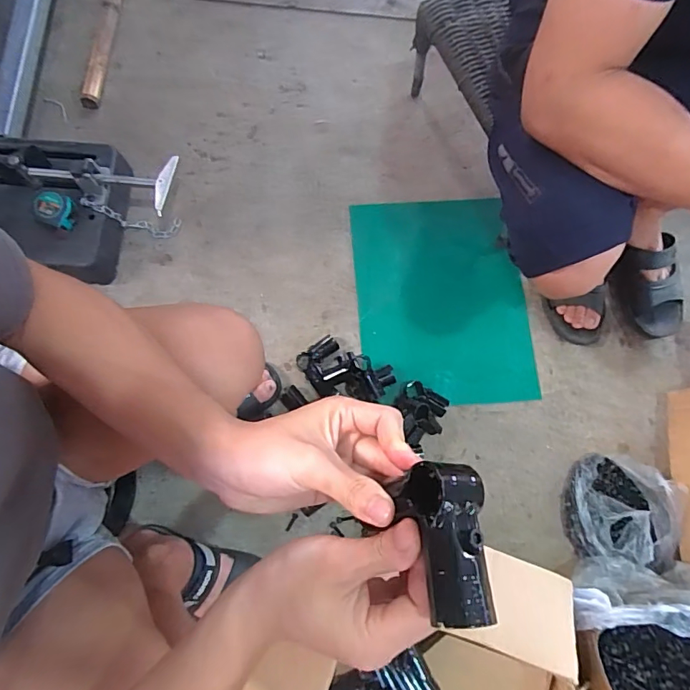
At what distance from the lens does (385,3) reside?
40.75 inches

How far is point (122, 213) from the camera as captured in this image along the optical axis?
33.88 inches

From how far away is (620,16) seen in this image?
0.410 metres

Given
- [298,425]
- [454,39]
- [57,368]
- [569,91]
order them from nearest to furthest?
1. [298,425]
2. [57,368]
3. [569,91]
4. [454,39]

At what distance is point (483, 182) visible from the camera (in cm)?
95.5

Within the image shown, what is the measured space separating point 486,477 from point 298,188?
2.123 feet

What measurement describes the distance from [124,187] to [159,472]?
509 millimetres

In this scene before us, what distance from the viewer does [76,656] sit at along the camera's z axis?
418 mm

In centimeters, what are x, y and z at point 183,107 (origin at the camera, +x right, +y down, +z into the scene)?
(-32.7, -48.1, 95.8)

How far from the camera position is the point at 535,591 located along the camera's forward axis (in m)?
0.671

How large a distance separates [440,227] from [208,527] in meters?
0.688

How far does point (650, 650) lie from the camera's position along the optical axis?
714 millimetres

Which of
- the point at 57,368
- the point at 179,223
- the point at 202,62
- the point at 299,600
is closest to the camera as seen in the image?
the point at 299,600

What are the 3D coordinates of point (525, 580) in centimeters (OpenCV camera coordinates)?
(26.0, 33.9, 68.2)

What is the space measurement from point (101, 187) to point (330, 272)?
42.4cm

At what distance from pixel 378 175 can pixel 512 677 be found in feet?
2.863

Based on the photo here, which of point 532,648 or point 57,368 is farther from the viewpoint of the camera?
point 532,648

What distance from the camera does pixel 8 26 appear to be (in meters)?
0.942

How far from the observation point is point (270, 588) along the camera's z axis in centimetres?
28.9

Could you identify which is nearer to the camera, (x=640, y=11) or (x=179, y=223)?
(x=640, y=11)

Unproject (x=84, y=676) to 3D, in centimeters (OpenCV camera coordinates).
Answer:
(-22.2, 28.2, 40.4)

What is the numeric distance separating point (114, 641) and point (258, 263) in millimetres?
636

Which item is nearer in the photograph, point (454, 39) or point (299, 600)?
point (299, 600)
